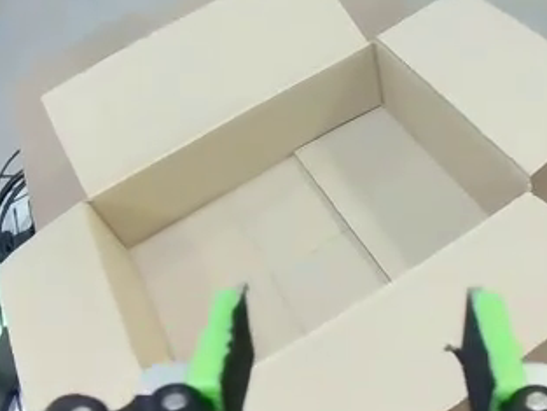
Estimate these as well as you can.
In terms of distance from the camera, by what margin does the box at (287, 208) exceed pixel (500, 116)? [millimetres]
around 139 mm
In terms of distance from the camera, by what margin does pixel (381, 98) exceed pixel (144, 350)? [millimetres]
around 196 mm
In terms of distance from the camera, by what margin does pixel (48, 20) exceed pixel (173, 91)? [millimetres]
around 2196 mm
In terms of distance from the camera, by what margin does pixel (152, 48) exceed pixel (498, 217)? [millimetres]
around 156 mm
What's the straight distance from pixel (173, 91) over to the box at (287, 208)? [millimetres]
around 175 mm
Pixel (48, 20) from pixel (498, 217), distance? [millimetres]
around 2837 mm
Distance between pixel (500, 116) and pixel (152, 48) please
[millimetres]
around 365 mm
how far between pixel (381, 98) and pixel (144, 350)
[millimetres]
around 399 mm
